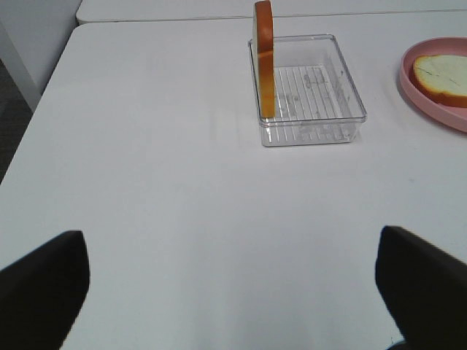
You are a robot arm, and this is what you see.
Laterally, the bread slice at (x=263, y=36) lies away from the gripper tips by 43 mm right.
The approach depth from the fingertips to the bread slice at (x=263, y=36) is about 357 mm.
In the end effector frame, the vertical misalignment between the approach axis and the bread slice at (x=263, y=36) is 56 mm up.
